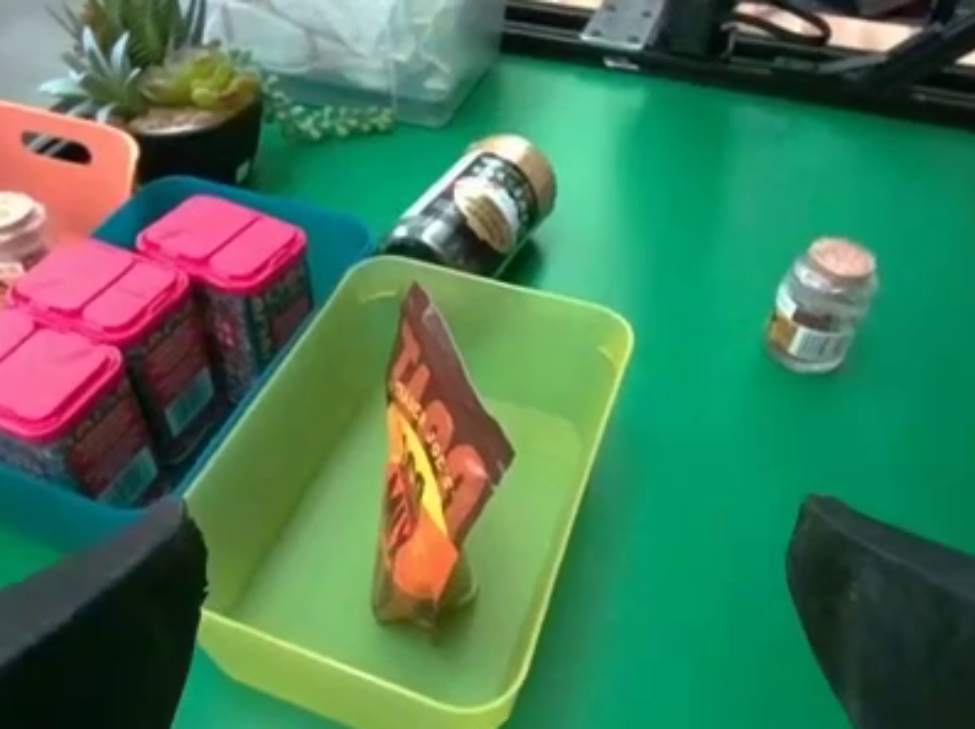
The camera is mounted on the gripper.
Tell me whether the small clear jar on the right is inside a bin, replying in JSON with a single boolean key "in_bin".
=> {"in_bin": false}
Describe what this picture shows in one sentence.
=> Between two dark gripper fingers, a brown and orange packet stands in a light green bin on a green table, with pink-lidded containers in a blue bin to the left, a dark jar lying on its side behind, a small clear jar to the right, and a potted succulent in the background.
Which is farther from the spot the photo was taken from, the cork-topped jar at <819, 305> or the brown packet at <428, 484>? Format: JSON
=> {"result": "cork-topped jar"}
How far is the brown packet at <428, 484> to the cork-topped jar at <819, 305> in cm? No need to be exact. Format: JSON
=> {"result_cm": 24}
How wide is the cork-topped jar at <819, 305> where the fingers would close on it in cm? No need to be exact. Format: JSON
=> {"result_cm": 4}
